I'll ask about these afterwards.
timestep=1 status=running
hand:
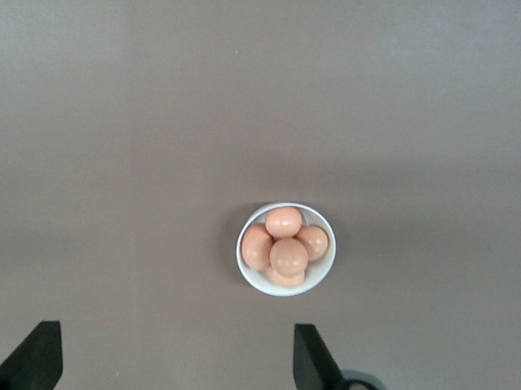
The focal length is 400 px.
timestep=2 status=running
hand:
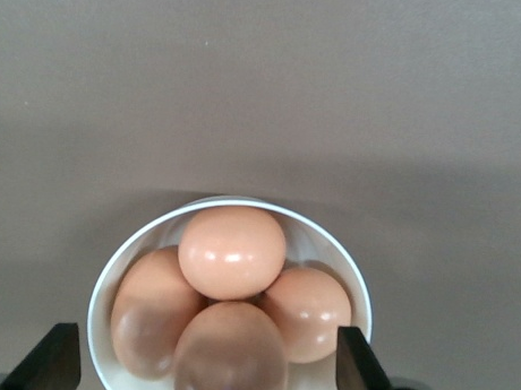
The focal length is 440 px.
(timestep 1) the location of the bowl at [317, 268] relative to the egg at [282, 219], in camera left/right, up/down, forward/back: 4.8 cm to the right, 6.3 cm down and 2.7 cm forward
